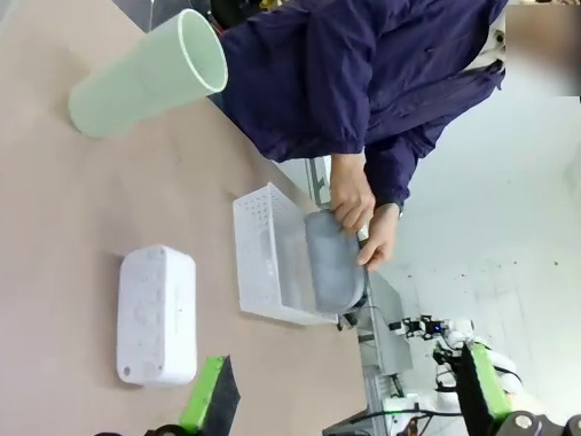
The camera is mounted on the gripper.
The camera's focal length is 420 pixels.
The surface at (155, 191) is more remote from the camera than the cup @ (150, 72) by 17 centimetres.
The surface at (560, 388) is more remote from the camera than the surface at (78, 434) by 234 centimetres.
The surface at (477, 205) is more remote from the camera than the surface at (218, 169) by 277 centimetres.
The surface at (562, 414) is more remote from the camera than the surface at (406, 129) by 167 centimetres.
